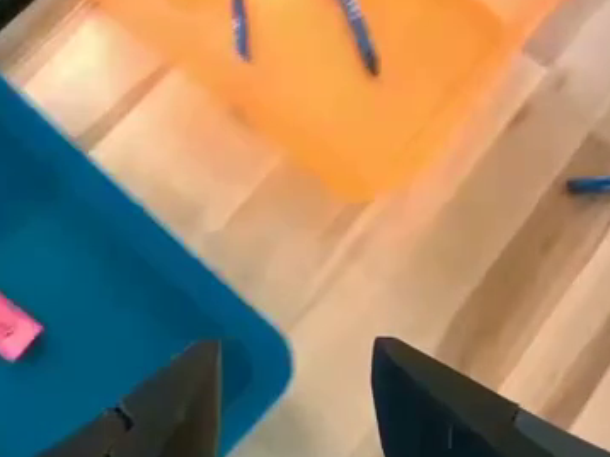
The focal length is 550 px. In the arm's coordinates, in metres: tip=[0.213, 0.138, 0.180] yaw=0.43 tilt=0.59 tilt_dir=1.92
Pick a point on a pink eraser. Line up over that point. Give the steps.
Pink eraser: at (4, 326)
Going straight down, the gripper lands at: (260, 390)
Gap right in the picture ≈ -0.134 m
Gap up in the picture ≈ 0.033 m
Picture right, in the arm's axes = (cos(yaw), sin(yaw)) = (cos(0.43), sin(0.43)) = (0.909, 0.417)
Picture up, in the arm's axes = (-sin(yaw), cos(yaw)) = (-0.417, 0.909)
Move = gap right × picture right + gap up × picture up = -0.134 × (0.909, 0.417) + 0.033 × (-0.417, 0.909) = (-0.136, -0.026) m
Target = tip + move = (0.213, 0.138) + (-0.136, -0.026) = (0.077, 0.112) m
Distance to move = √((-0.136)² + (-0.026)²) = 0.138 m
Already lined up (within 0.02 m)? 0.138 ≥ 0.02, so no
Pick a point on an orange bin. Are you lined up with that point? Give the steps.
Orange bin: at (454, 9)
Going straight down, the gripper lands at: (260, 390)
Gap right in the picture ≈ 0.130 m
Gap up in the picture ≈ 0.243 m
Picture right, in the arm's axes = (cos(yaw), sin(yaw)) = (cos(0.43), sin(0.43)) = (0.909, 0.417)
Picture up, in the arm's axes = (-sin(yaw), cos(yaw)) = (-0.417, 0.909)
Move = gap right × picture right + gap up × picture up = 0.130 × (0.909, 0.417) + 0.243 × (-0.417, 0.909) = (0.017, 0.275) m
Target = tip + move = (0.213, 0.138) + (0.017, 0.275) = (0.230, 0.413) m
Distance to move = √(0.017² + 0.275²) = 0.276 m
Lined up (within 0.02 m)? 0.276 ≥ 0.02, so no
